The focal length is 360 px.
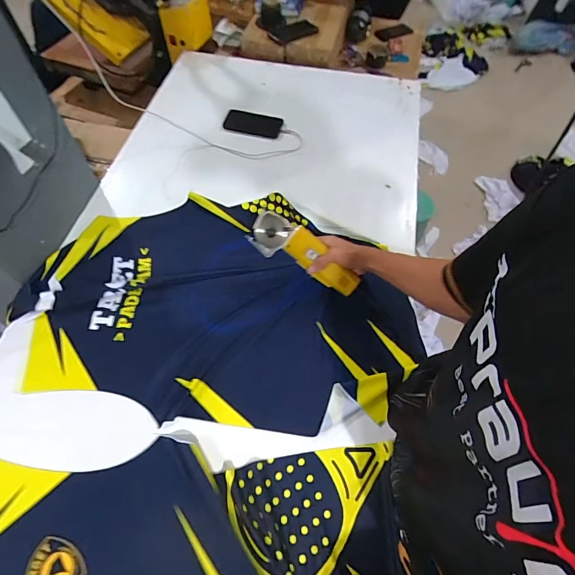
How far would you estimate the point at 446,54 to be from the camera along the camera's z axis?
232.0cm

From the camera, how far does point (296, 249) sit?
73.0cm

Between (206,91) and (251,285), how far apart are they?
2.443 feet

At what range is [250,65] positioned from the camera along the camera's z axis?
1.168m

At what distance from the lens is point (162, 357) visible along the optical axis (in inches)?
27.32

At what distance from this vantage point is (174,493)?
0.583m

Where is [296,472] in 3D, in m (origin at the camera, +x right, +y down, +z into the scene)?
(0.015, 0.307, 0.603)

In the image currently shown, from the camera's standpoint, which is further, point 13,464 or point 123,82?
point 123,82

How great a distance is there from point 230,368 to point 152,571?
0.318 m

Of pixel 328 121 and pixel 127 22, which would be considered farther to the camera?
pixel 127 22

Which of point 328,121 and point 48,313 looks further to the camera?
point 328,121

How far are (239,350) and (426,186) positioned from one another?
1599 mm

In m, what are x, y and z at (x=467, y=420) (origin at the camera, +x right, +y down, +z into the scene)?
(0.153, 0.113, 0.309)

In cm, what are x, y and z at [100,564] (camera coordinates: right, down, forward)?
(-27.4, 40.7, 53.4)

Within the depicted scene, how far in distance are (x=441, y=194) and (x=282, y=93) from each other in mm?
1136

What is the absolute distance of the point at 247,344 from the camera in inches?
28.02

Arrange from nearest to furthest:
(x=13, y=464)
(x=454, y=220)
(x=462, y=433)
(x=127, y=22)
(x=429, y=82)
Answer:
(x=462, y=433)
(x=13, y=464)
(x=127, y=22)
(x=454, y=220)
(x=429, y=82)

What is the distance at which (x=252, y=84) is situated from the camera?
1163 mm

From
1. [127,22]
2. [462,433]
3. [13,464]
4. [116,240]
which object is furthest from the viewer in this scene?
[127,22]

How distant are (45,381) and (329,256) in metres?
0.564

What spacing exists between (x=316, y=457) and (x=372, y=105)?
96.2cm

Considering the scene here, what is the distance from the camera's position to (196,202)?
891 millimetres

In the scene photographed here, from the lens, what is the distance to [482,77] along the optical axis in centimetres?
223.8
